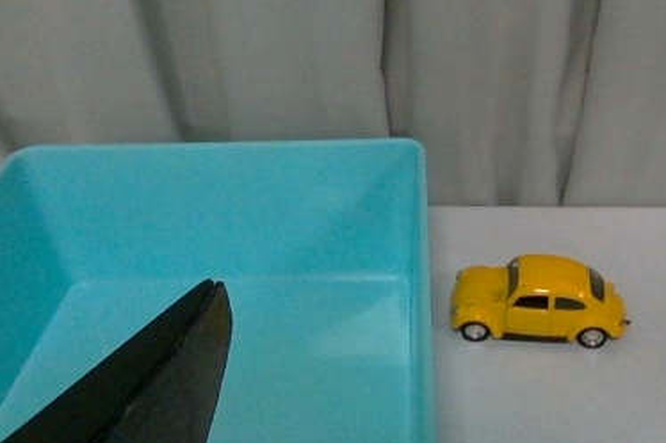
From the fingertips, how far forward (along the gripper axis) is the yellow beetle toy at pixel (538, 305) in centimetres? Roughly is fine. 23 centimetres
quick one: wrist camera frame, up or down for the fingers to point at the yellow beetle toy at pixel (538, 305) down
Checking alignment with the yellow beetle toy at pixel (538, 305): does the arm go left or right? right
